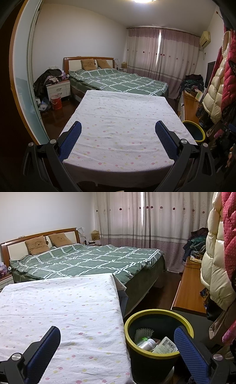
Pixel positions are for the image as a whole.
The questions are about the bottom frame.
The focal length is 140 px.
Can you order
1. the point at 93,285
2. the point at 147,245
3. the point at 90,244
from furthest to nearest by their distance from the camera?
the point at 90,244, the point at 147,245, the point at 93,285

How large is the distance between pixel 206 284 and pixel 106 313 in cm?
41.1

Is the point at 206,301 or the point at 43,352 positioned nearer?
the point at 43,352

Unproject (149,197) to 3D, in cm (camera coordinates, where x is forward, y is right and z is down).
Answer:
(268.1, 73.3, -211.9)

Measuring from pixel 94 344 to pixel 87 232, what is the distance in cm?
381.4

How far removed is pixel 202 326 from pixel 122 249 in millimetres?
1922

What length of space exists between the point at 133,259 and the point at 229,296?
1477mm

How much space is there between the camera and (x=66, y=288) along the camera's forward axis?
24.69 inches

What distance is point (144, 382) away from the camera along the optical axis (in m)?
0.48

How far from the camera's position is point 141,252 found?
2169mm

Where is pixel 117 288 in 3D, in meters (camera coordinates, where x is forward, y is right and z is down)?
(0.764, -0.002, 0.000)

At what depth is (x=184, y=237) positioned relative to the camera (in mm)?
2660

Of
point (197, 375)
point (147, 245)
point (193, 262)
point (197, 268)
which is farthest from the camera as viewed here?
point (147, 245)

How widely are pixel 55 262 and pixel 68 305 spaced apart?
1.68 metres

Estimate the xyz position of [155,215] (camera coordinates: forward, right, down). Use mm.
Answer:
(2800, 855, -1671)

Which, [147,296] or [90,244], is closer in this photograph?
[147,296]

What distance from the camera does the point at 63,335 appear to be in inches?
13.73

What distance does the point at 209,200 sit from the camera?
2.06 meters

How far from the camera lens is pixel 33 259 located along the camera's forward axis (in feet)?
6.54

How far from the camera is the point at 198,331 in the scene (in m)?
0.73

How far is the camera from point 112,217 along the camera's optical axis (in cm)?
333.3

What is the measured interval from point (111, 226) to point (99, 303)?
3.38m

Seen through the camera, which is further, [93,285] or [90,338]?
[93,285]
